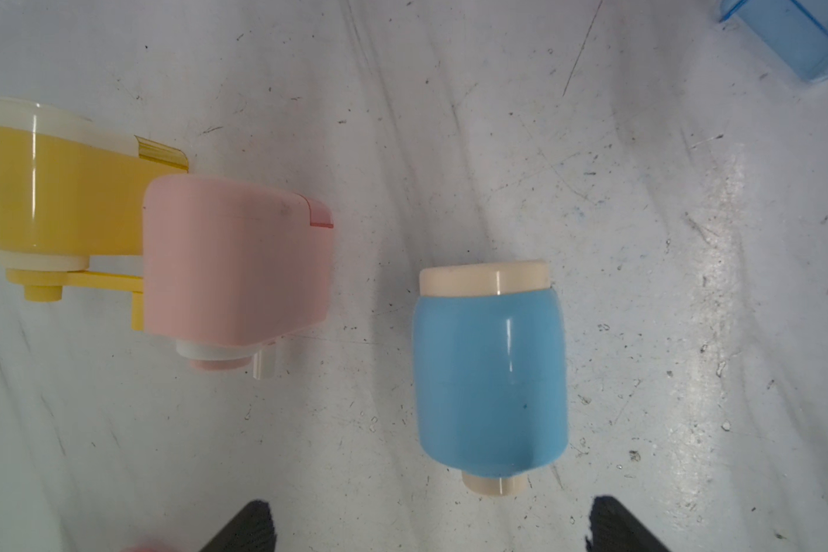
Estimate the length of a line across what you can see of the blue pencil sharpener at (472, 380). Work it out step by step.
True span ≈ 5.0 cm
Edges: (415, 384), (565, 374)
Span in the image = √((565 - 415)² + (384 - 374)²) = 150 px
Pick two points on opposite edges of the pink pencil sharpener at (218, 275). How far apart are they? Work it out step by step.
True span ≈ 8.2 cm
Edges: (143, 270), (329, 284)
Span in the image = √((329 - 143)² + (284 - 270)²) = 187 px
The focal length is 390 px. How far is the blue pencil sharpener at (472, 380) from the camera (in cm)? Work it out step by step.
Depth = focal length · true span / span in the image = 390 · 5.0 / 150 = 13.0 cm
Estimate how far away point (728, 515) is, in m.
0.187
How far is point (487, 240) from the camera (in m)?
0.200
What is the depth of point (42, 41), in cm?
24.7
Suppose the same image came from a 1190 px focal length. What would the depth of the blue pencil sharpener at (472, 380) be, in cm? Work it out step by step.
Depth = focal length · true span / span in the image = 1190 · 5.0 / 150 = 39.7 cm
